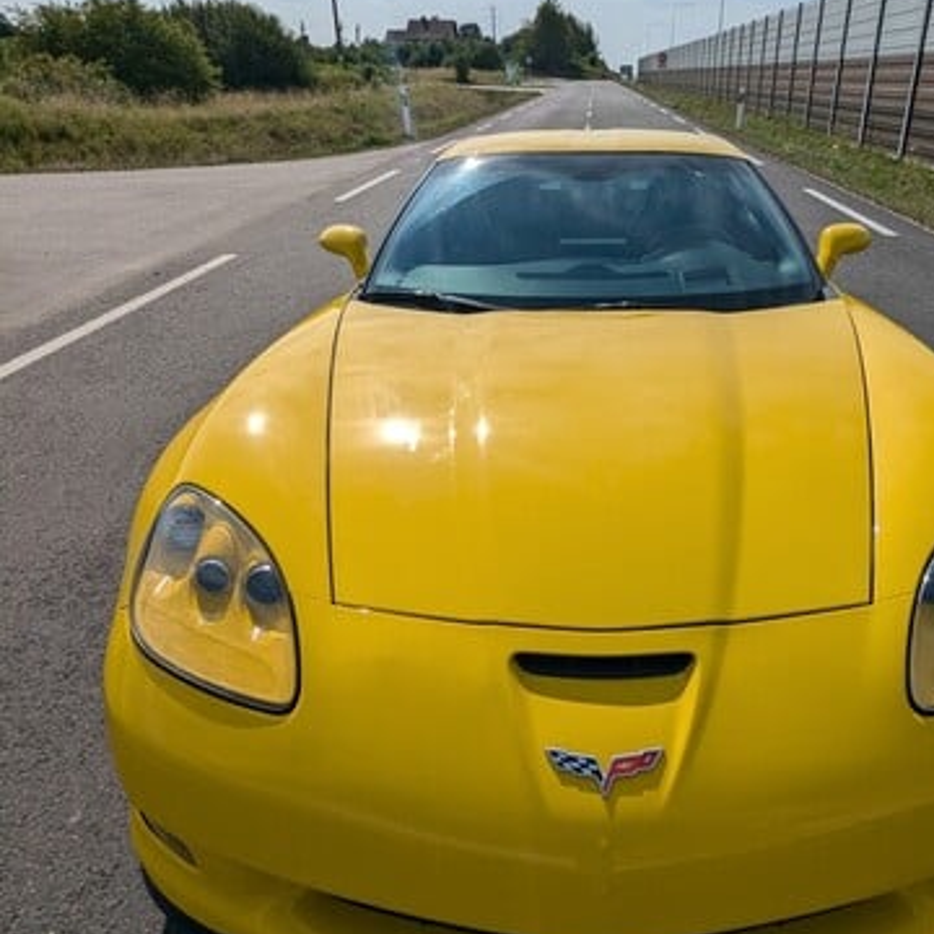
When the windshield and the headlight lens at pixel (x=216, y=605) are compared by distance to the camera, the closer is the headlight lens.
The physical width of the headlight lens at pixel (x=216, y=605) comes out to 0.29m.
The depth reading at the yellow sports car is 1.76m.
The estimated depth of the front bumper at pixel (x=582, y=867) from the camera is 1.58m.
